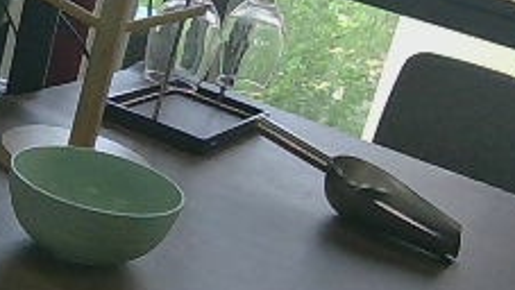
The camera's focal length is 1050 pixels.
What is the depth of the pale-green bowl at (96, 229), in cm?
75.1
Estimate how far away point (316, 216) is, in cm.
102.4
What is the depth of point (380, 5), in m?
2.788
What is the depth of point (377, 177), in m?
1.035
